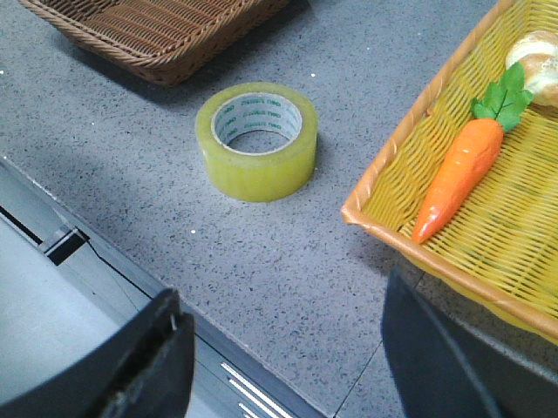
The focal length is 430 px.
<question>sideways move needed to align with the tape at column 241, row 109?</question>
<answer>Roughly 4.0 centimetres left for the tape.</answer>
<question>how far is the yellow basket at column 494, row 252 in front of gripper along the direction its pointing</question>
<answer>About 21.3 centimetres.</answer>
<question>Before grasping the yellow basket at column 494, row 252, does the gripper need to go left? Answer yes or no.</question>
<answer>no</answer>
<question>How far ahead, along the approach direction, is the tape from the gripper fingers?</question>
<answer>32.5 centimetres more.</answer>
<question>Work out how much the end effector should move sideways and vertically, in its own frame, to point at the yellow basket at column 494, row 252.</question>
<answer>Move 17.0 centimetres right and 9.1 centimetres down.</answer>
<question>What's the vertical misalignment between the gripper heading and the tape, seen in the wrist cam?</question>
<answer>You need 0.6 centimetres up.</answer>
